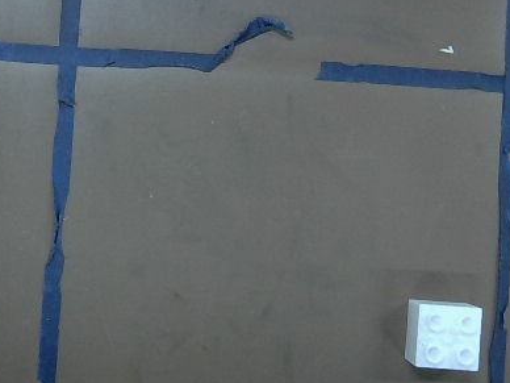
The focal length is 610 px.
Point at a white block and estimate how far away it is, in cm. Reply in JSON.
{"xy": [443, 329], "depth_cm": 30.4}
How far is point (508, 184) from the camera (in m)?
0.325
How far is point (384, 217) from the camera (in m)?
0.325
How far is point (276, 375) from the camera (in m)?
0.324
